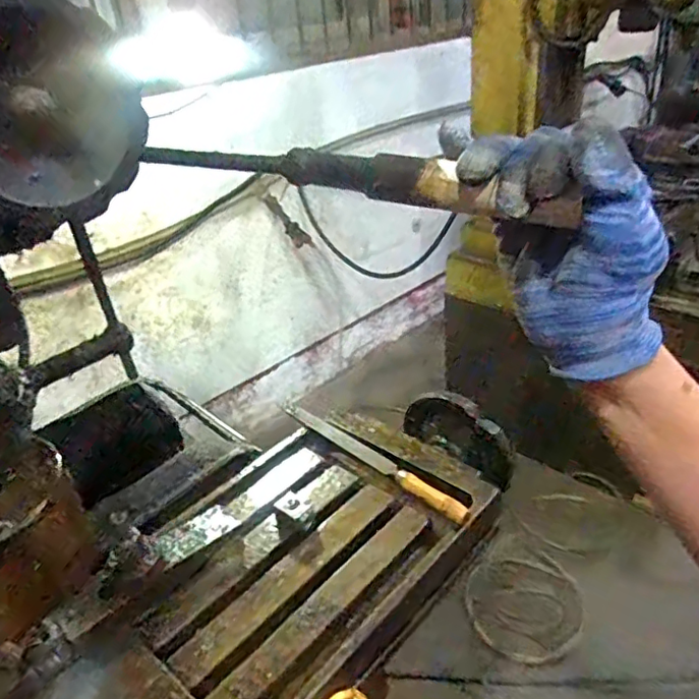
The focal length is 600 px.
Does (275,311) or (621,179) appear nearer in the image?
(621,179)

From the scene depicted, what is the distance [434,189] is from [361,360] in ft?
7.126

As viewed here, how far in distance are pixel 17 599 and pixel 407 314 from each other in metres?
2.210

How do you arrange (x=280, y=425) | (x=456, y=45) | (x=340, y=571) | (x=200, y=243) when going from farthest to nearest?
(x=280, y=425), (x=456, y=45), (x=200, y=243), (x=340, y=571)

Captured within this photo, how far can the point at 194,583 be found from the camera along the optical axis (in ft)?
1.810

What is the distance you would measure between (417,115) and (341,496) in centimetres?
199.4

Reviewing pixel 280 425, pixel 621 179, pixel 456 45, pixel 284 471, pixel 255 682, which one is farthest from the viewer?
pixel 280 425

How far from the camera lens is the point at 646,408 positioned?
31.1cm

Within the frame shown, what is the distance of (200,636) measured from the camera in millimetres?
508

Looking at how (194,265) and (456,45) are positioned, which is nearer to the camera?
(194,265)

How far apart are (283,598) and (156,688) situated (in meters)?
0.121

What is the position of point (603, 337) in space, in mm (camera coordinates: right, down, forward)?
(120, -6, 287)

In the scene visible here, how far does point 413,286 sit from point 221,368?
3.049 ft

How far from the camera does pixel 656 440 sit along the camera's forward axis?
320 mm

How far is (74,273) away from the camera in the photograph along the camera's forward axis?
1512 millimetres

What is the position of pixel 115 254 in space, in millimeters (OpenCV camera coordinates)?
(-643, -260, 1649)

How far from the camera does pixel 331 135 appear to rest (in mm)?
2327

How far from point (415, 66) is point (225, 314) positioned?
1123 mm

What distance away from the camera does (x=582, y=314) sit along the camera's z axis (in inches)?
11.18

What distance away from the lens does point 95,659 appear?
46.8cm

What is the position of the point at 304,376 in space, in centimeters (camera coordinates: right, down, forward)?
(-16.9, 10.2, 227.3)

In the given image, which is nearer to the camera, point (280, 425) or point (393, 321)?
point (280, 425)

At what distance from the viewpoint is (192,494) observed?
0.636 m
